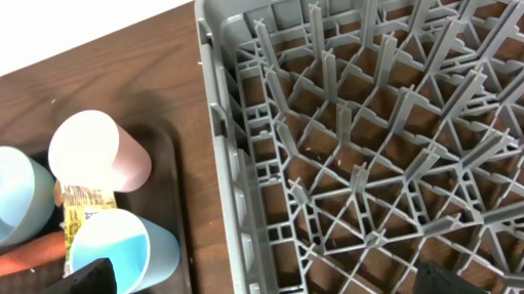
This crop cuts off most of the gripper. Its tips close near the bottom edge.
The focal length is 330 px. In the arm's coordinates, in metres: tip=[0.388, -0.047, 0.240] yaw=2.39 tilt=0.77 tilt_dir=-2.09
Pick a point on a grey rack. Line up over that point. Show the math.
Grey rack: pixel (403, 97)
Where the gripper would land: (322, 278)
Gap right in the image ~ 0.076 m
Gap up in the image ~ 0.142 m
Image right, in the arm's axes = (cos(yaw), sin(yaw)) = (cos(2.39), sin(2.39)) = (-0.731, 0.683)
Image up, in the arm's axes = (-sin(yaw), cos(yaw)) = (-0.683, -0.731)
Move = gap right * image right + gap up * image up = 0.076 * (-0.731, 0.683) + 0.142 * (-0.683, -0.731) = (-0.153, -0.052) m
New position = tip + move = (0.388, -0.047) + (-0.153, -0.052) = (0.235, -0.099) m
Length of the move = sqrt((-0.153)**2 + (-0.052)**2) = 0.162 m
Lined up to begin with (within 0.02 m)? 0.162 >= 0.02, so no
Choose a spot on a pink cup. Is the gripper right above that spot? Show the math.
Pink cup: pixel (91, 151)
Where the gripper would land: (322, 278)
Gap right in the image ~ -0.238 m
Gap up in the image ~ 0.126 m
Image right, in the arm's axes = (cos(yaw), sin(yaw)) = (cos(2.39), sin(2.39)) = (-0.731, 0.683)
Image up, in the arm's axes = (-sin(yaw), cos(yaw)) = (-0.683, -0.731)
Move = gap right * image right + gap up * image up = -0.238 * (-0.731, 0.683) + 0.126 * (-0.683, -0.731) = (0.088, -0.255) m
New position = tip + move = (0.388, -0.047) + (0.088, -0.255) = (0.476, -0.302) m
Length of the move = sqrt(0.088**2 + (-0.255)**2) = 0.270 m
Lined up (within 0.02 m)? 0.270 >= 0.02, so no
